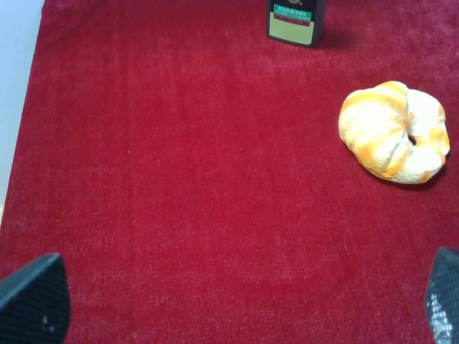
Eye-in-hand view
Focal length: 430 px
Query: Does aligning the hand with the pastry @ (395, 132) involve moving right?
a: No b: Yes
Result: b
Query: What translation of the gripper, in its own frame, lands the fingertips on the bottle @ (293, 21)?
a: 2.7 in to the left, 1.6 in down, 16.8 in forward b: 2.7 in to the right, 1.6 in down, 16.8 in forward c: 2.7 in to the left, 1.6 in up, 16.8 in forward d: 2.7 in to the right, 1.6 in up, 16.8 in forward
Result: d
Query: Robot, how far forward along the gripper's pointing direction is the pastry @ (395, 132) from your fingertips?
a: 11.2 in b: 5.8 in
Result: a
